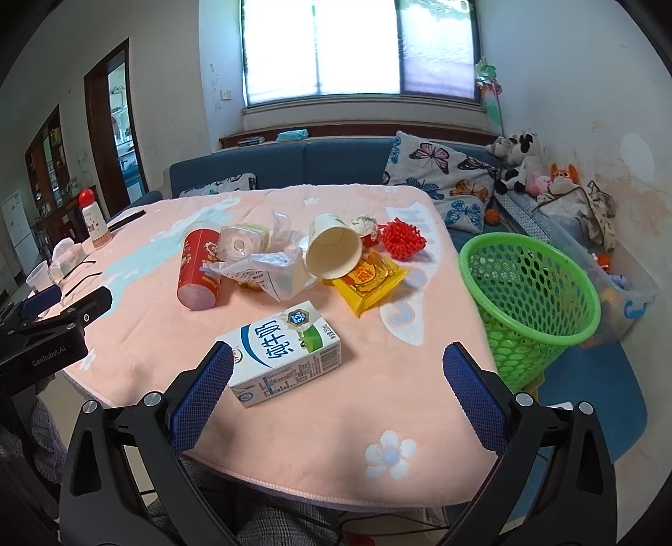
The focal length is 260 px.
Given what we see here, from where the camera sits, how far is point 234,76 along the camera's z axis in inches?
62.96

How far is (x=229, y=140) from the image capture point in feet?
5.268

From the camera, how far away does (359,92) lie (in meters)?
1.765

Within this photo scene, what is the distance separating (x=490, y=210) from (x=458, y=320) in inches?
45.09

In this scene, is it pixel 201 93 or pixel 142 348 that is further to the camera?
pixel 201 93

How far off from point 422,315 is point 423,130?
1555 millimetres

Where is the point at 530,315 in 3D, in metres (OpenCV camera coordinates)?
(0.413, 0.095, 0.440)

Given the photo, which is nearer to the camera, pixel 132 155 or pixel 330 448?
pixel 330 448

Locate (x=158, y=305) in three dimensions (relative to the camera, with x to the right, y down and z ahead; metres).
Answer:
(-0.280, 0.053, 0.329)

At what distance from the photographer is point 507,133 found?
1.236m

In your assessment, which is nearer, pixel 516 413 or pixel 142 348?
pixel 516 413

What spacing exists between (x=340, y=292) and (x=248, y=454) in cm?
22.4

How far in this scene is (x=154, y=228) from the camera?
59.4 cm

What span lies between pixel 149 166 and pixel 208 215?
1760mm

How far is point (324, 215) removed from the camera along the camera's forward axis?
1.212 ft

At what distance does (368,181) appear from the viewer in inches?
53.67

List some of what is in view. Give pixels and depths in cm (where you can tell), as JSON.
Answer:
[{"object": "paper cup", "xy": [333, 251], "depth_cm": 33.1}, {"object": "yellow snack packet", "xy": [370, 279], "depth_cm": 31.7}, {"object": "red mesh ball", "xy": [402, 239]}, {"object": "milk carton", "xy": [285, 353], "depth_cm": 21.1}, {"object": "green basket", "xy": [529, 294], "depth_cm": 43.7}]

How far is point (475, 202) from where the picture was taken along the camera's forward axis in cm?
113.3
